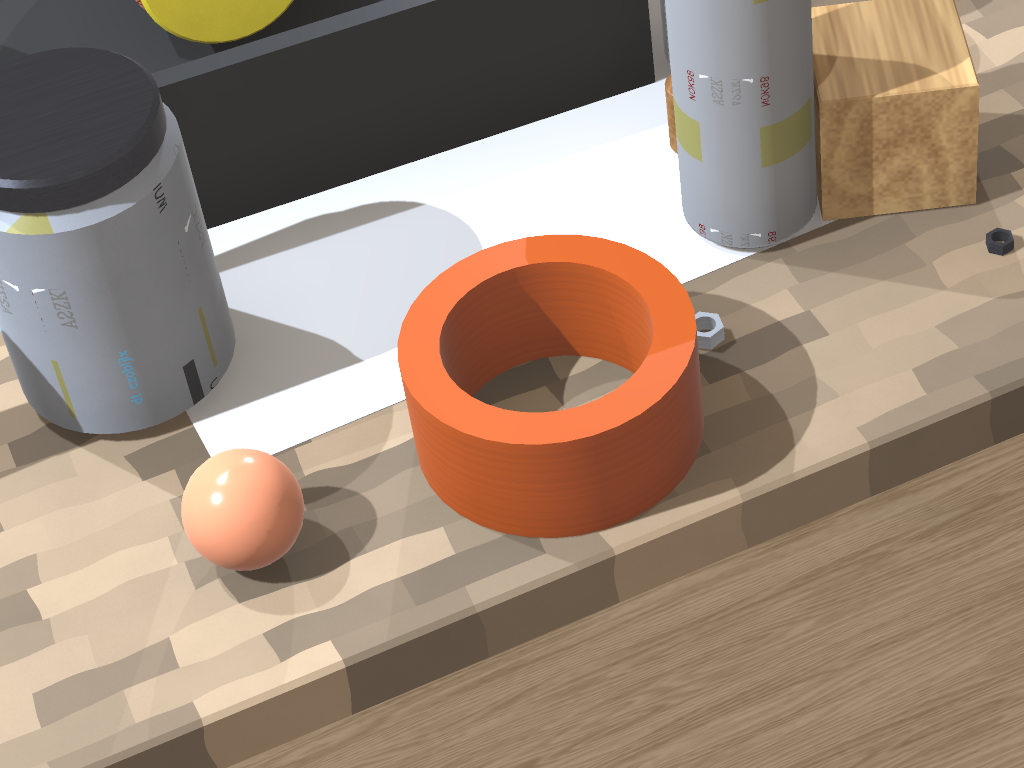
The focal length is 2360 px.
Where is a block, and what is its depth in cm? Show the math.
Pixel: (893, 108)
Edges: (815, 111), (978, 106)
Size in the image = sqrt((978 - 815)**2 + (111 - 106)**2) = 163 px
True size ~ 6.2 cm
Depth = focal length * true size / size in the image = 2360 * 6.2 / 163 = 89.8 cm
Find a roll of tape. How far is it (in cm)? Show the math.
Pixel: (567, 449)
Edges: (406, 400), (699, 371)
Size in the image = sqrt((699 - 406)**2 + (400 - 371)**2) = 294 px
True size ~ 10.3 cm
Depth = focal length * true size / size in the image = 2360 * 10.3 / 294 = 82.7 cm
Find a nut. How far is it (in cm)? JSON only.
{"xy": [712, 325], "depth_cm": 88.9}
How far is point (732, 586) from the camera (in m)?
1.61
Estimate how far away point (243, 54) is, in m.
0.92
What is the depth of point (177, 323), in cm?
85.9
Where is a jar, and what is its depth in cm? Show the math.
Pixel: (103, 247)
Edges: (41, 52), (144, 428)
Size in the image = sqrt((144 - 41)**2 + (428 - 52)**2) = 390 px
True size ~ 14.3 cm
Depth = focal length * true size / size in the image = 2360 * 14.3 / 390 = 86.5 cm
